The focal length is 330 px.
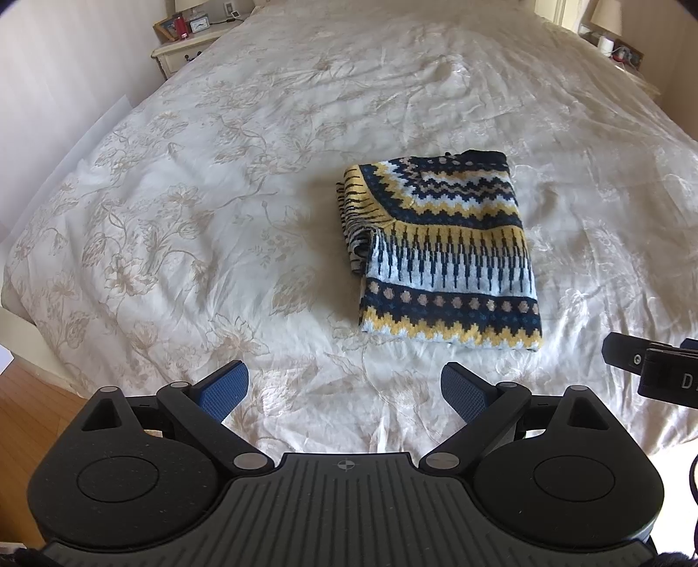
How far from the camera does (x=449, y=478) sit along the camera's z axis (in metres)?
0.055

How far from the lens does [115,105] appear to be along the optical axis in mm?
1093

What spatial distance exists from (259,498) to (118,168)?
652mm

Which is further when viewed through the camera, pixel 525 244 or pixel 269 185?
pixel 269 185

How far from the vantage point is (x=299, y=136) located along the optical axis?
1.614ft

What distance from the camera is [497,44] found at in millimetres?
755

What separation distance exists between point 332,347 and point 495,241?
0.207m

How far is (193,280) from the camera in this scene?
358 mm

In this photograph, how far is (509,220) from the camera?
0.327 metres

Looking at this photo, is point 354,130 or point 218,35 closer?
point 354,130

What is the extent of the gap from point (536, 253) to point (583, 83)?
2.616ft

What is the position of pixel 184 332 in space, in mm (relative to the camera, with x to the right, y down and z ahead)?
(-185, 46, 339)

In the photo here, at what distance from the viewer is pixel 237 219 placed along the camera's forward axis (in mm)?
400

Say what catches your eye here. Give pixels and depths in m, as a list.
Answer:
- nightstand (183, 48): 1.197 m
- cream floral cover (196, 217): 0.405 m
- small knitted sweater (440, 253): 0.319 m

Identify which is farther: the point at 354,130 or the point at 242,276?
the point at 354,130

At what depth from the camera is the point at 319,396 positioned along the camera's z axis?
1.018 feet

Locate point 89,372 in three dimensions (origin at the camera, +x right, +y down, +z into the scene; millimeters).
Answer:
(-331, 104, 313)

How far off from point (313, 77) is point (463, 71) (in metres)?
0.355
